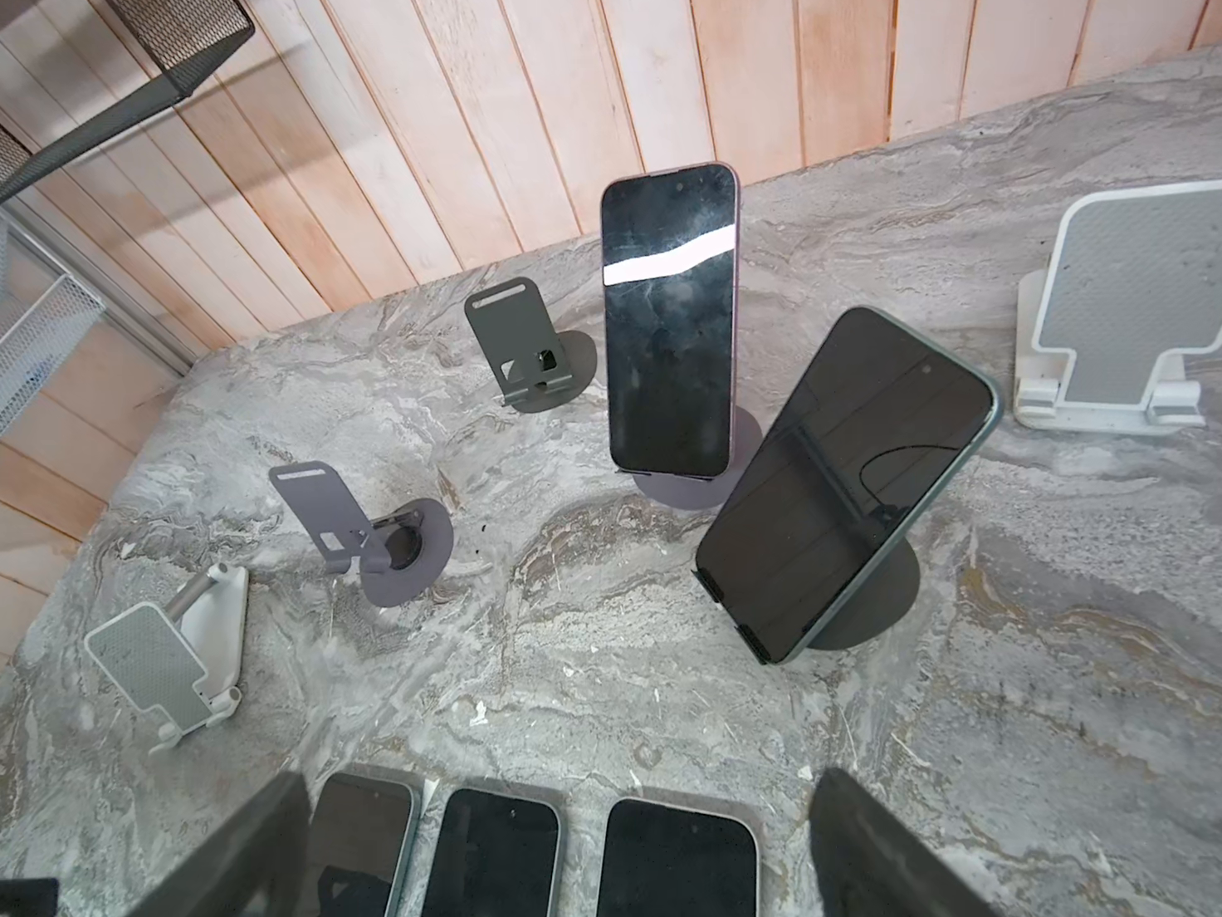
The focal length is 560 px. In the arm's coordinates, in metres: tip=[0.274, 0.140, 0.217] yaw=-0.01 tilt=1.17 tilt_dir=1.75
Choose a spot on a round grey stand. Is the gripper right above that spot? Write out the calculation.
Round grey stand: at (887, 594)
Going straight down, the gripper lands at: (739, 884)
Error right in the picture ≈ 0.095 m
Error up in the picture ≈ 0.111 m
Picture right, in the arm's axes = (cos(yaw), sin(yaw)) = (cos(-0.01), sin(-0.01)) = (1.000, -0.010)
Picture up, in the arm's axes = (-sin(yaw), cos(yaw)) = (0.010, 1.000)
Move = error right × picture right + error up × picture up = 0.095 × (1.000, -0.010) + 0.111 × (0.010, 1.000) = (0.096, 0.110) m
Goal = tip + move = (0.274, 0.140) + (0.096, 0.110) = (0.370, 0.250) m
Distance to move = √(0.096² + 0.110²) = 0.146 m
Lined up (within 0.02 m)? 0.146 ≥ 0.02, so no
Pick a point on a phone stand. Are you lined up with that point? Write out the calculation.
Phone stand: at (543, 362)
Going straight down, the gripper lands at: (739, 884)
Error right in the picture ≈ -0.079 m
Error up in the picture ≈ 0.315 m
Picture right, in the arm's axes = (cos(yaw), sin(yaw)) = (cos(-0.01), sin(-0.01)) = (1.000, -0.010)
Picture up, in the arm's axes = (-sin(yaw), cos(yaw)) = (0.010, 1.000)
Move = error right × picture right + error up × picture up = -0.079 × (1.000, -0.010) + 0.315 × (0.010, 1.000) = (-0.076, 0.316) m
Goal = tip + move = (0.274, 0.140) + (-0.076, 0.316) = (0.198, 0.456) m
Distance to move = √((-0.076)² + 0.316²) = 0.325 m
Lined up (within 0.02 m)? 0.325 ≥ 0.02, so no
